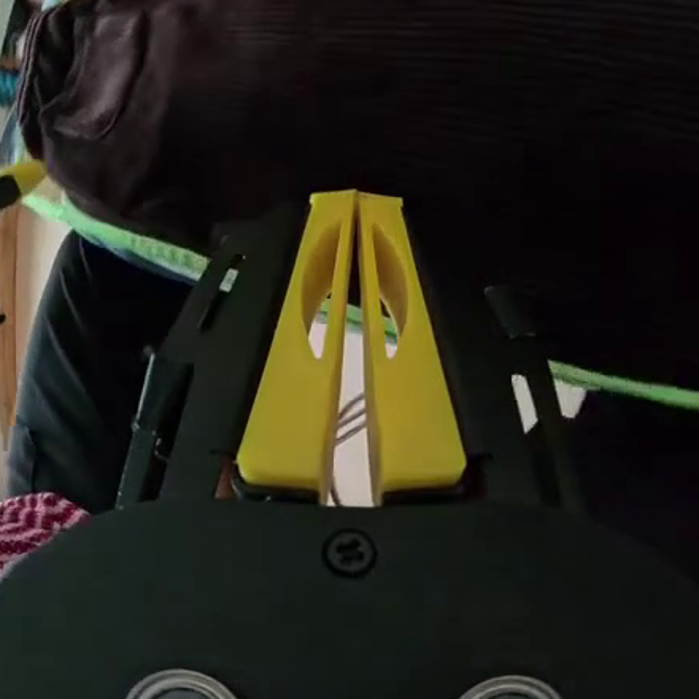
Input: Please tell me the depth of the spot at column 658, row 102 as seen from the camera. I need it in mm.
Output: About 169 mm from the camera.
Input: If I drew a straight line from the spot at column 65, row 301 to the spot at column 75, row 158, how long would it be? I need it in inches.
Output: It comes to 7 in.
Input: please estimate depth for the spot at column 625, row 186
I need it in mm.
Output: I'd estimate 191 mm.
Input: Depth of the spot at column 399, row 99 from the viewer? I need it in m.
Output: 0.25 m.
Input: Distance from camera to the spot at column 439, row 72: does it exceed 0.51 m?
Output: No
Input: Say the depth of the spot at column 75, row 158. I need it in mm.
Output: It's 423 mm away.
